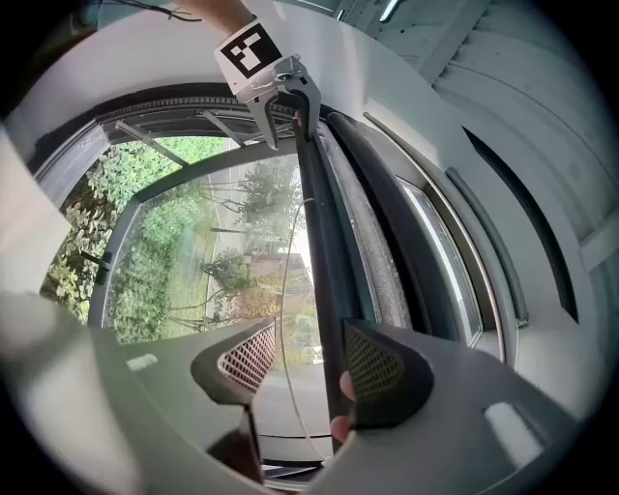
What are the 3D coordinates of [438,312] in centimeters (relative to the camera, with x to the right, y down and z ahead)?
(12.3, 6.1, 10.5)

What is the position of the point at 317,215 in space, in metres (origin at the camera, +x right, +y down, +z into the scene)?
(0.009, -0.029, 0.129)

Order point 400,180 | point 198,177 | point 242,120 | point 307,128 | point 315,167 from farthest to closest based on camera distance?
point 400,180 > point 198,177 > point 242,120 > point 307,128 > point 315,167

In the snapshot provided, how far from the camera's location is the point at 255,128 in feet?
1.138

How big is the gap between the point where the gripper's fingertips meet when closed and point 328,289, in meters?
0.031

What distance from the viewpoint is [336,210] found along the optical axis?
127mm

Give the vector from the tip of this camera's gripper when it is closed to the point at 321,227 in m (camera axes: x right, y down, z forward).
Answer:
(0.019, -0.070, 0.018)

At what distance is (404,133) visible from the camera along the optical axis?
0.393 m

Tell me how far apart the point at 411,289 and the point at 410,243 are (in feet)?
0.163

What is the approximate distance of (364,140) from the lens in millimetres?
240

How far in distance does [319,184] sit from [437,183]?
0.673 feet

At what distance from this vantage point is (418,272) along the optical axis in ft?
0.418

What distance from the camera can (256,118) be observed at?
0.588 ft

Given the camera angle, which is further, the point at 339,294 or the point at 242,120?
the point at 242,120

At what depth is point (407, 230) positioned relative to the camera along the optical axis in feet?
0.482

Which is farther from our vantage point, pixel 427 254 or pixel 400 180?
pixel 400 180

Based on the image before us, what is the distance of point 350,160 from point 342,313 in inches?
9.46

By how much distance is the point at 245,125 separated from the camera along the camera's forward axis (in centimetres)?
33.2

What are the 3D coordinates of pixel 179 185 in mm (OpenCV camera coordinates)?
(-462, -227, 409)

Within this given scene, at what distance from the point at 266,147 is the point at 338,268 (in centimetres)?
44.5

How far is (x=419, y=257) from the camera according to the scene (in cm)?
13.2

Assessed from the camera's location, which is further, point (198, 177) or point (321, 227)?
point (198, 177)

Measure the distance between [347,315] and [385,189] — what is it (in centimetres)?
16.7

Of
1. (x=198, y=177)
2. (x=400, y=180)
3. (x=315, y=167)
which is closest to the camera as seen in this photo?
(x=315, y=167)

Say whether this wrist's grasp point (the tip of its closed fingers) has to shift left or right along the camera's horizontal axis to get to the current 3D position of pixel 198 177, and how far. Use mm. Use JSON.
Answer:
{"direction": "left", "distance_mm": 354}

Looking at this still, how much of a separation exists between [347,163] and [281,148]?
280 millimetres
